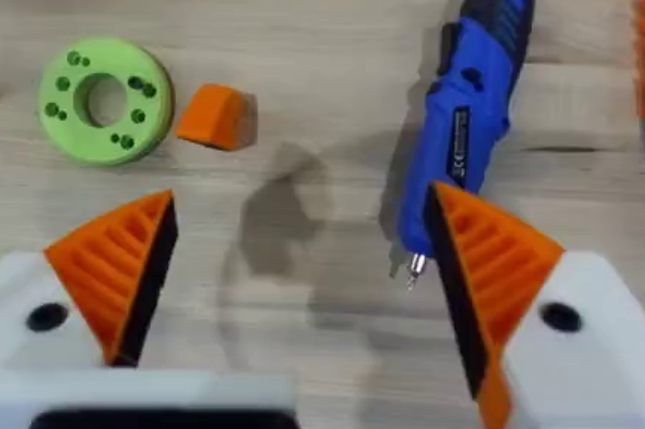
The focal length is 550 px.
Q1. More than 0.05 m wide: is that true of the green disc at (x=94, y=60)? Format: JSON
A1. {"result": true}

